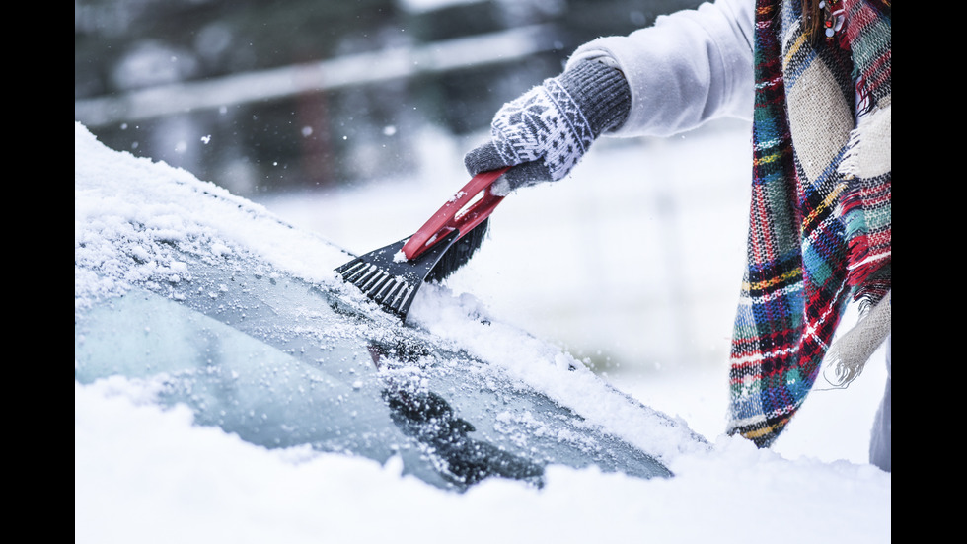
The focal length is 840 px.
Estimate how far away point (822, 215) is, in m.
0.758
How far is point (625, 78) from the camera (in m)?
0.912
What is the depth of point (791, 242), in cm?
81.4
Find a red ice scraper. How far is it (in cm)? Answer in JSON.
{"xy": [426, 249], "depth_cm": 83.4}
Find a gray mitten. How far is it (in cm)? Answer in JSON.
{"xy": [553, 125], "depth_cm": 86.1}
